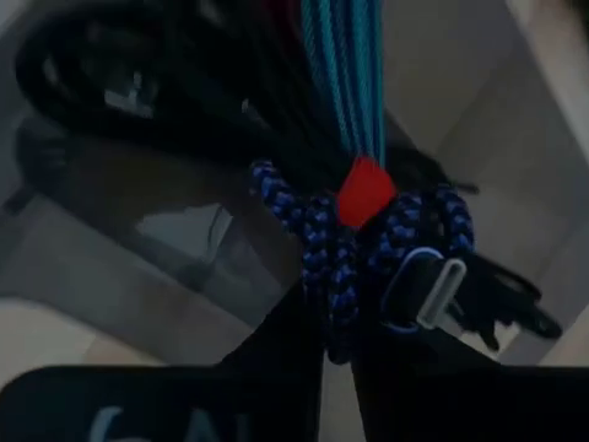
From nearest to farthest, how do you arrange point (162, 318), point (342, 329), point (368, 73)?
point (342, 329) < point (368, 73) < point (162, 318)

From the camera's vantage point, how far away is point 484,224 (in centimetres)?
23.6

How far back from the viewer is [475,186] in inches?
8.85

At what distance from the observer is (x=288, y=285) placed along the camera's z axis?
0.201 metres

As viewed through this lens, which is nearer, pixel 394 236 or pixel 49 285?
pixel 394 236

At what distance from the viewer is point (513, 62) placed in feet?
0.680

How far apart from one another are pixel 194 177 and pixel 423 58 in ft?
0.399

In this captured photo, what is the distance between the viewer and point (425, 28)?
18.4cm

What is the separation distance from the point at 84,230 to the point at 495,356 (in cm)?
27.5

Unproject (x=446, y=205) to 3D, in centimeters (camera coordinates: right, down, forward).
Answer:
(3.3, -0.3, 8.5)

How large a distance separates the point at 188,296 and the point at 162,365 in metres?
0.037

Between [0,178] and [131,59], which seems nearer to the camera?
[131,59]

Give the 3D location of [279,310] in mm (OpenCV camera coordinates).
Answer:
(-3, 18, 80)

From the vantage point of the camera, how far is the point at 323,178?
0.401 ft

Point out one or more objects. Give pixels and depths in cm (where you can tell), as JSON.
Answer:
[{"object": "silver plug", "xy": [438, 289], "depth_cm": 7.4}, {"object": "red tie", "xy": [365, 193]}]

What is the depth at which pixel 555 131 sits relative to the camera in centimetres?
23.4

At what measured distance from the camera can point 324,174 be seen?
0.122m

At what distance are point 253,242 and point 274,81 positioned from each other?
87mm
